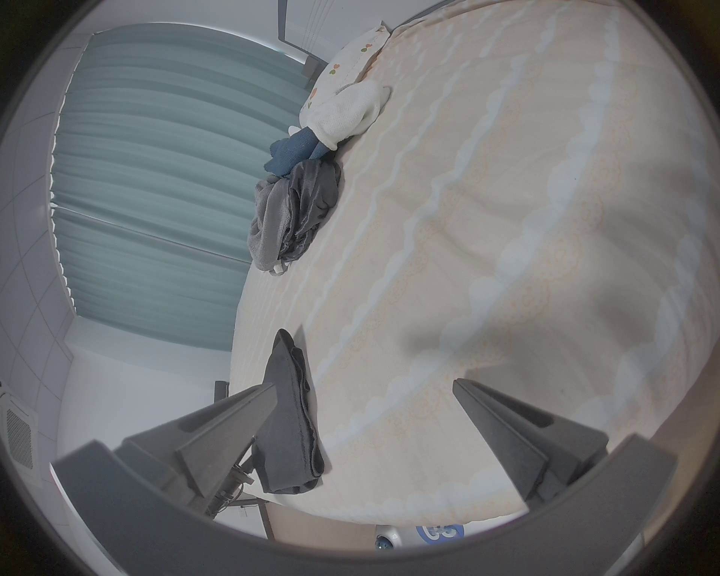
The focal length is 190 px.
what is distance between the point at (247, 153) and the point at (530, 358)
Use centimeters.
around 175.4 cm

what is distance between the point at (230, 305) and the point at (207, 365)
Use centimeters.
around 102.9 cm

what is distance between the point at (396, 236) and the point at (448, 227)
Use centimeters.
around 5.0 cm

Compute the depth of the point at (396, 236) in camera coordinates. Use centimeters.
around 16.4 cm

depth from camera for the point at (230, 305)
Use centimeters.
around 200.7 cm

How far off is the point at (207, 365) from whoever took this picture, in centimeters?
around 212.6 cm

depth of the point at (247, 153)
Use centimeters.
around 114.9 cm

